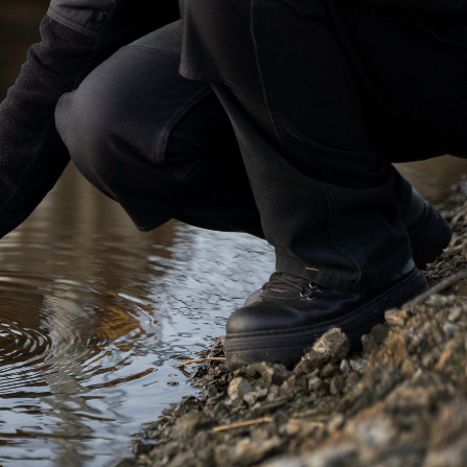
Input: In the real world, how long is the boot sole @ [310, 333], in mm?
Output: 270 mm.
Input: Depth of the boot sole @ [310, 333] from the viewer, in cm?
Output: 174.2 cm.
